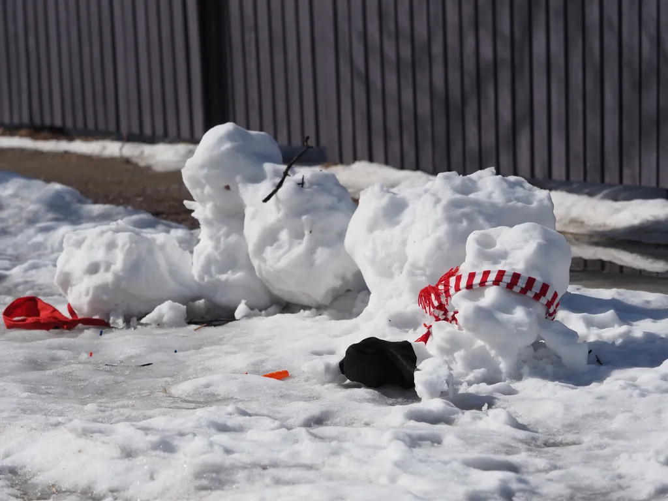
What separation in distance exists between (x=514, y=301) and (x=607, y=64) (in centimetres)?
655

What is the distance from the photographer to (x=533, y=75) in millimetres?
15000

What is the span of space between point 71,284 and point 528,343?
3.70 m

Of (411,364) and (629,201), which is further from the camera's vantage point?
(629,201)

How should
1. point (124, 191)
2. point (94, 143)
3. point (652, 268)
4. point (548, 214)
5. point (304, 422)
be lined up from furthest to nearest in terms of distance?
point (94, 143), point (124, 191), point (652, 268), point (548, 214), point (304, 422)

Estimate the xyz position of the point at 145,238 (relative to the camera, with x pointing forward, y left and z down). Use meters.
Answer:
(10.70, 0.99, -0.06)

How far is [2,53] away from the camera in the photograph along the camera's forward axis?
2505cm

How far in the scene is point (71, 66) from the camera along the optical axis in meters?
23.3

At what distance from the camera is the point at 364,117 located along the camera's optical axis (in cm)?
1764

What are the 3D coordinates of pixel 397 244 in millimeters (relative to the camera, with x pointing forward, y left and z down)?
(9187, -287, -25)

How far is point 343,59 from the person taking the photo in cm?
1777

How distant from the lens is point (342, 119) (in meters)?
18.0

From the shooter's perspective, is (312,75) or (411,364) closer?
(411,364)

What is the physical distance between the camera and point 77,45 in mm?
23047

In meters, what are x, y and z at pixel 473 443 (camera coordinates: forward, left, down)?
(6.48, -0.45, 0.61)

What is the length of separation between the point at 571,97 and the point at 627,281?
345cm

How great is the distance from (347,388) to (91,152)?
1563 centimetres

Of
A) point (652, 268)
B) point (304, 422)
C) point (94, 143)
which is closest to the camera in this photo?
point (304, 422)

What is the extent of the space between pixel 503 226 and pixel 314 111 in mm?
9683

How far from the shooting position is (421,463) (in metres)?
6.08

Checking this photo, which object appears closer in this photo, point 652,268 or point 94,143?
point 652,268

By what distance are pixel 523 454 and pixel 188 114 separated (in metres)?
14.8

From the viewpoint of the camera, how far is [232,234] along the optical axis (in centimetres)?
1073
